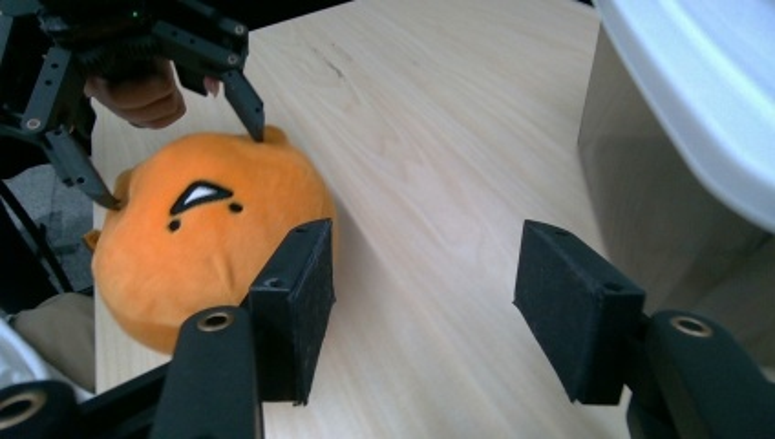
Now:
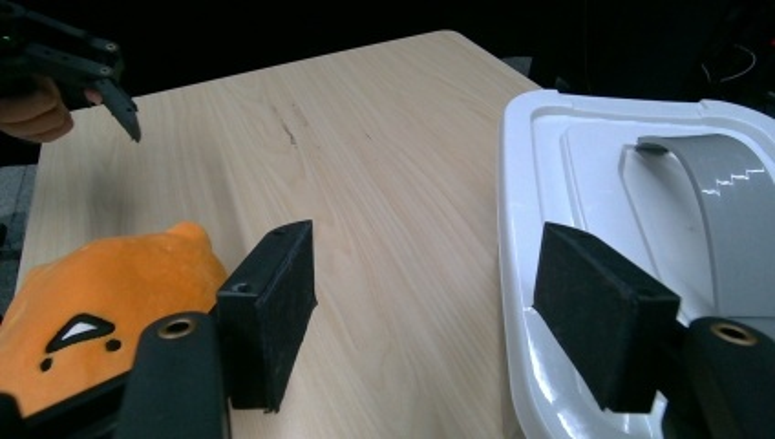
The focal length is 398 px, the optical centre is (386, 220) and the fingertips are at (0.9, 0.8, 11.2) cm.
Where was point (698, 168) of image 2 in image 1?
out of view
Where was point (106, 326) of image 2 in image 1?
[225, 191]
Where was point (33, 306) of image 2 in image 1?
[146, 182]
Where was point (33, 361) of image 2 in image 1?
[160, 223]
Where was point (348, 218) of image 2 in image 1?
[413, 133]
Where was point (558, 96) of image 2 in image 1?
out of view
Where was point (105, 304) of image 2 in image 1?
[220, 172]
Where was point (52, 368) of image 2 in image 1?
[181, 228]
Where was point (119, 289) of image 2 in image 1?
[229, 163]
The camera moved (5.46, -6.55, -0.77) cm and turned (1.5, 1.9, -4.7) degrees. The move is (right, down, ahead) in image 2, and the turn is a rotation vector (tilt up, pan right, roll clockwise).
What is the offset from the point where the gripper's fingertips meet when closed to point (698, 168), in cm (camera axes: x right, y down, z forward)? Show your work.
Same point in image 1: out of view, so can't triangulate
Depth by eye ≈ 16.3 cm
Right of the camera = (x - centre x) * depth / focal length = (698 - 386) * 16.3 / 398 = 12.8 cm
Down from the camera = (y - centre y) * depth / focal length = (168 - 220) * 16.3 / 398 = -2.1 cm
From the fingertips = (right, down, depth) - fingertips = (12.8, -2.1, 16.3) - (0.9, 0.8, 11.2) = (11.9, -2.9, 5.1) cm
Is that point where the fingertips would close? no
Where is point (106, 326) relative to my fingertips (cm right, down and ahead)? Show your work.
Same point in image 1: (225, 191)
Lens distortion: small
Without the rotation = (225, 191) rotated by (-1.5, -1.9, 4.7) degrees = (212, 187)
Disparity in y = 187 - 326 = -139 px
Pixels from centre = 187 - 220 = -33 px
Depth = (focal length * move down - pixels from centre * move ahead) / disparity = (398 * (-6.55) - (-33) * (-0.77)) / (-139) = (-2606.9 - 25.41) / (-139) = -2632.31 / (-139) = 18.9 cm
Right of the camera = (x - centre x) * depth / focal length = (106 - 386) * 18.9 / 398 = -13.3 cm
Down from the camera = (y - centre y) * depth / focal length = (326 - 220) * 18.9 / 398 = 5.0 cm
From the fingertips = (right, down, depth) - fingertips = (-13.3, 5.0, 18.9) - (0.9, 0.8, 11.2) = (-14.2, 4.2, 7.7) cm
Is that point where the fingertips would close? no
